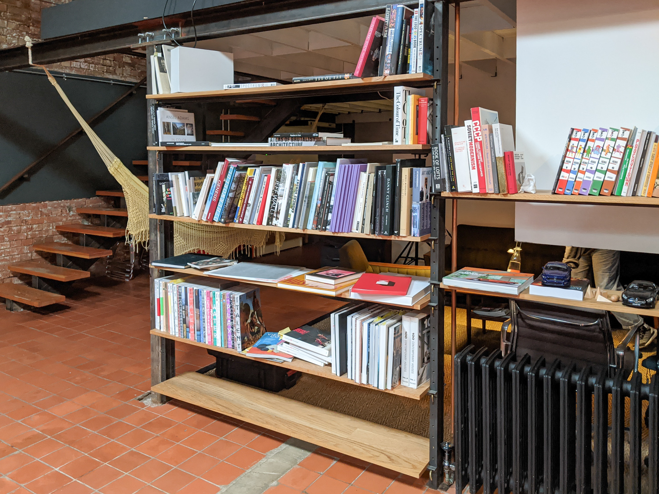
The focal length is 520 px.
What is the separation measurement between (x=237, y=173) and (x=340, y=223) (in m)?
0.67

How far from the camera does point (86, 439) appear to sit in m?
2.69

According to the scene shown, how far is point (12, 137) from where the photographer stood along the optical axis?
5.33 m

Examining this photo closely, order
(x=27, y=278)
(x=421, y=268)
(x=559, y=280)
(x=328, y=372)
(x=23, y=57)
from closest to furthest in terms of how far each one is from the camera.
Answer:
(x=559, y=280) < (x=328, y=372) < (x=421, y=268) < (x=23, y=57) < (x=27, y=278)

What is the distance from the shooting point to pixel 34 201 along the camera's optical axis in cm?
556

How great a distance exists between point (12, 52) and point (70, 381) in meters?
2.73

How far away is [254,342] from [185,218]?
30.5 inches

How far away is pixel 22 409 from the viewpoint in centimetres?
300

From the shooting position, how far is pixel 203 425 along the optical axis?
2850 mm

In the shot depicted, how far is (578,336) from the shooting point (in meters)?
2.26

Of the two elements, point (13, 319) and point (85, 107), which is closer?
point (13, 319)

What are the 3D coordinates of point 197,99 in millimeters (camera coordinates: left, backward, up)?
(720, -2863, 803)

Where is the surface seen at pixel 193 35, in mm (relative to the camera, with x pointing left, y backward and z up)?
(704, -2729, 1101)

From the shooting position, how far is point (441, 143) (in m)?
2.06

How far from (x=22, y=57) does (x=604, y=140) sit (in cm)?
429

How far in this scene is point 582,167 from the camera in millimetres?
1807

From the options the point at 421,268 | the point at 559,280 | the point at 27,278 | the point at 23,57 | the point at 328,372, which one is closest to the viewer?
the point at 559,280

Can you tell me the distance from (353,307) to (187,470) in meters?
1.07

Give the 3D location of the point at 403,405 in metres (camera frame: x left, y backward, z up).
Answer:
(-0.44, -3.12, -0.94)

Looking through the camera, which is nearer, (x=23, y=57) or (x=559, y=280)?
(x=559, y=280)

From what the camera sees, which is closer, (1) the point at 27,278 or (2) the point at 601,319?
(2) the point at 601,319

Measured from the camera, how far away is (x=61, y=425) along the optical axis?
9.29ft

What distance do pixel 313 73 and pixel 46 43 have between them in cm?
255
